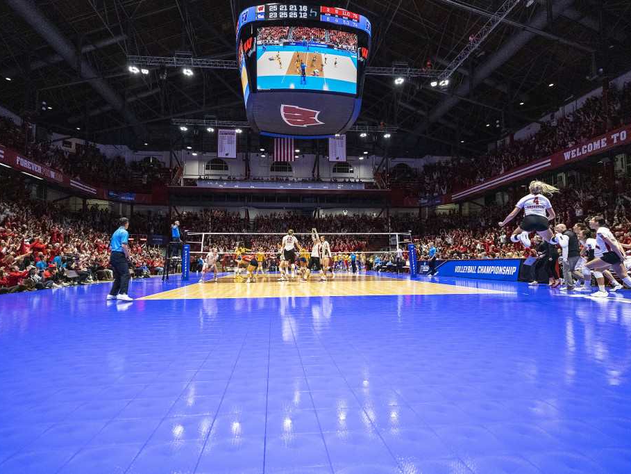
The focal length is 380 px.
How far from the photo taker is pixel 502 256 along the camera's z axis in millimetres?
18330

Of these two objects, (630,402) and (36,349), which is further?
(36,349)

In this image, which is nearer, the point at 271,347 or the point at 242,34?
the point at 271,347

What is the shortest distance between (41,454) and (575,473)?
2.26m

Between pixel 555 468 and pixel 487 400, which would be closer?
pixel 555 468

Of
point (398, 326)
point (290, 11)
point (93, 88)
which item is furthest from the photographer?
point (93, 88)

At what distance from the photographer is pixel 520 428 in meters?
1.90

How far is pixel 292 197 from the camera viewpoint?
123ft

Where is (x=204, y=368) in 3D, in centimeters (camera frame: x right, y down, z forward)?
(-89, 105, 310)

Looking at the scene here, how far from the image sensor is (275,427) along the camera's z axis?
2.00m

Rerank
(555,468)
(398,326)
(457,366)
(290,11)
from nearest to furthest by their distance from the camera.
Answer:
(555,468)
(457,366)
(398,326)
(290,11)

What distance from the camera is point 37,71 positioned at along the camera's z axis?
74.8 ft

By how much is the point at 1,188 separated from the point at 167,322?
23.2 meters

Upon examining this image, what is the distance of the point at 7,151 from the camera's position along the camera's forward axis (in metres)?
19.9

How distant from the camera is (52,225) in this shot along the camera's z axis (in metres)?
22.4

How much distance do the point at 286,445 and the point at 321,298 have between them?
6.76 metres

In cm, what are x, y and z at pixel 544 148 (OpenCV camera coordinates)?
(1397, -540, 2312)

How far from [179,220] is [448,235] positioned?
22.6m

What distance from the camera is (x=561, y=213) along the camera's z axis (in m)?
21.2

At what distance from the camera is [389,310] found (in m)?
6.48

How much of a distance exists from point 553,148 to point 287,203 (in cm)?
2228

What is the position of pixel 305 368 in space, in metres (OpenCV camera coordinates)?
(-0.08, 1.05, 3.07)

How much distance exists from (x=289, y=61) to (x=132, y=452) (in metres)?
13.7
